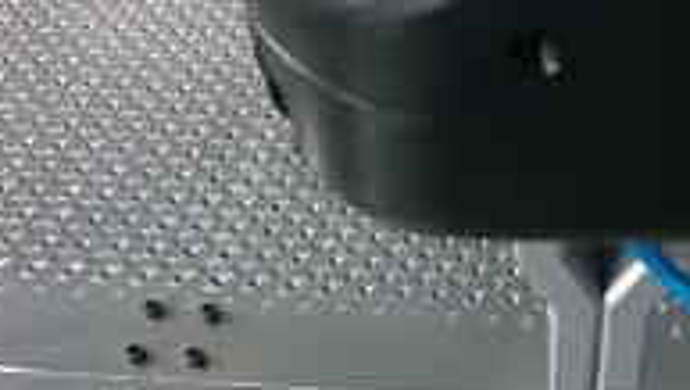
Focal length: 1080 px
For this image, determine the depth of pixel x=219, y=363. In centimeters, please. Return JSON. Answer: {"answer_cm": 56.4}
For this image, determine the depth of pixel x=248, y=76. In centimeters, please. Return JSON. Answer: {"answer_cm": 73.8}
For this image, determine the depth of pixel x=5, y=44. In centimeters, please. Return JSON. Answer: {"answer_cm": 77.9}
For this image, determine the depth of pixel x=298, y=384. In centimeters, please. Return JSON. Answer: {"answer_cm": 54.9}
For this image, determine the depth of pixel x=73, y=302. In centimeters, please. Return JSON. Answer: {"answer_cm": 60.4}
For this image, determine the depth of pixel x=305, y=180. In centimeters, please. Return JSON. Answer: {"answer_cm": 66.0}
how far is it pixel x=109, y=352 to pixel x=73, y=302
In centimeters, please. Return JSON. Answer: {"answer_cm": 4.3}
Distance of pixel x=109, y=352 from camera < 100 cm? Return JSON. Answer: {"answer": true}
